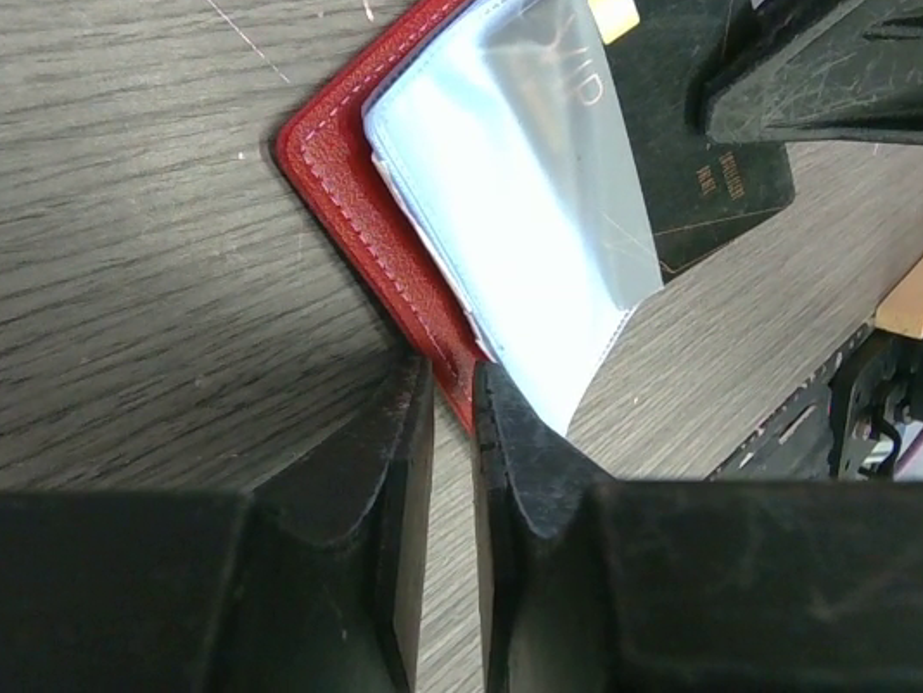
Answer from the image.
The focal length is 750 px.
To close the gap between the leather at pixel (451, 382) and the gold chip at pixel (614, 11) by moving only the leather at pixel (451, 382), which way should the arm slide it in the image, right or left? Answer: Right.
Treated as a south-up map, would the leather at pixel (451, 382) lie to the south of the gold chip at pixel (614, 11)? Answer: No.
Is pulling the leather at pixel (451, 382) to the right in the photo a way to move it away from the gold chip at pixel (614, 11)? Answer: No.
